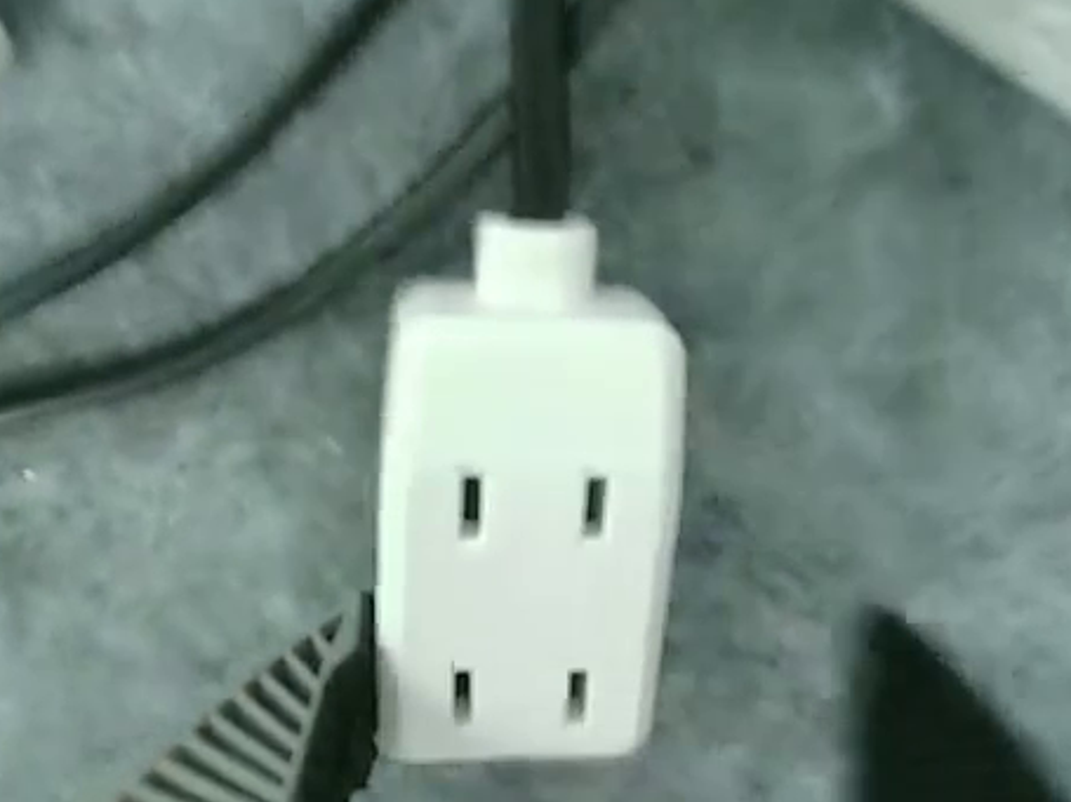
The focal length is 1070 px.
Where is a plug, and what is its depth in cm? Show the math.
Position in the image: (535, 382)
Opposite edges: (379, 486), (678, 496)
Size in pixels = √((678 − 379)² + (496 − 486)²) = 299 px
Actual size ≈ 2.7 cm
Distance from the camera = focal length × actual size / size in pixels = 1070 × 2.7 / 299 = 9.7 cm
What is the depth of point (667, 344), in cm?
9.4
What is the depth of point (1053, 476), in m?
0.11
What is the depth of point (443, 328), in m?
0.09
